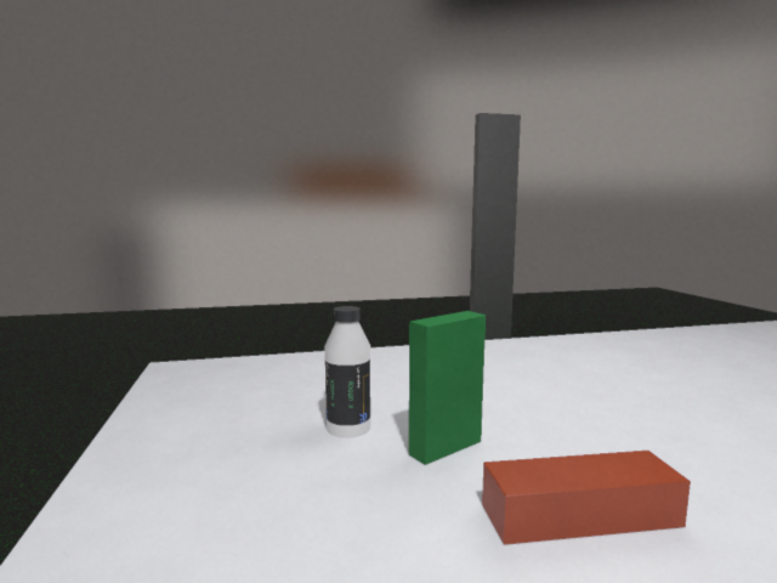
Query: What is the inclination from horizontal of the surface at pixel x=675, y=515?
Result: Roughly 90°
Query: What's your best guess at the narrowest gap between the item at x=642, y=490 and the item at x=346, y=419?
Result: Roughly 180 millimetres
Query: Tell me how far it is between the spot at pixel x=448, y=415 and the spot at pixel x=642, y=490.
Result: Roughly 191 millimetres
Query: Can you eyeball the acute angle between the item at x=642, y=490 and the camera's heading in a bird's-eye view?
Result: Roughly 82°
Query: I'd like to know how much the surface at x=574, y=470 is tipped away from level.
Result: Roughly 0°
